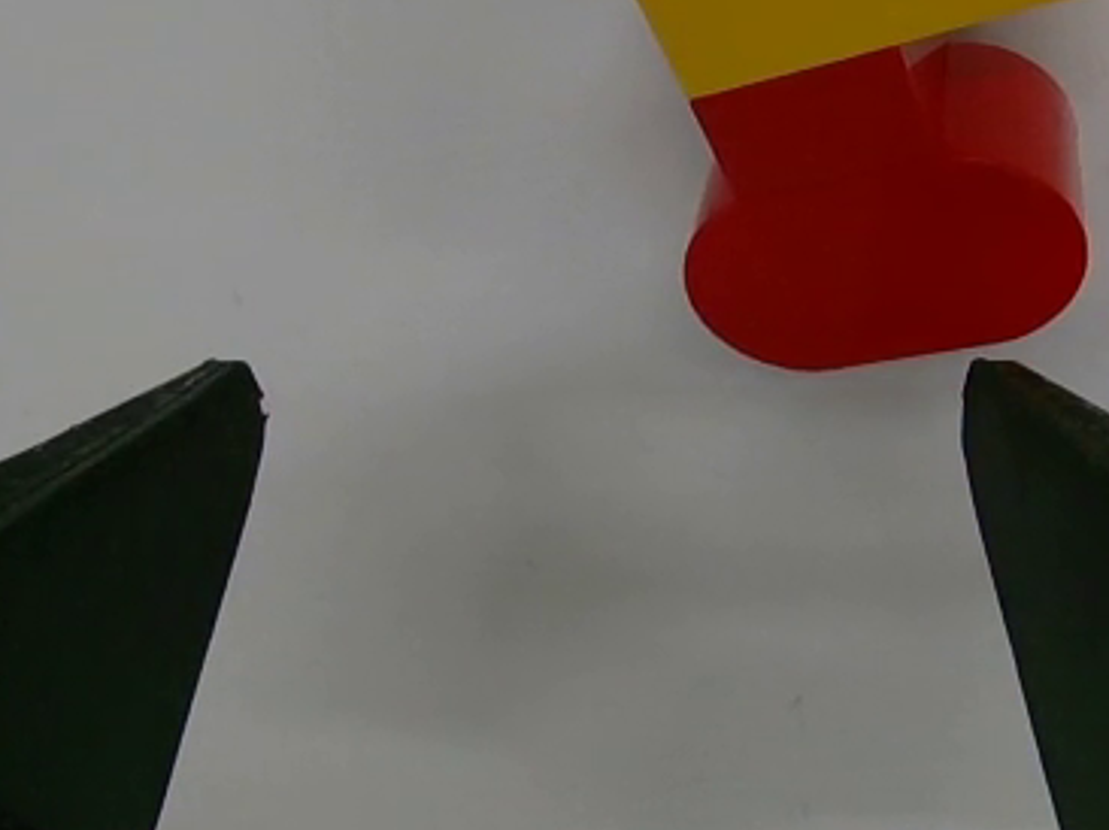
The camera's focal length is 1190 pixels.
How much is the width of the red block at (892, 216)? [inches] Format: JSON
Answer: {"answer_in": 2.3}
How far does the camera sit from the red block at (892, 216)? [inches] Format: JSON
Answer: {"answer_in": 6.9}
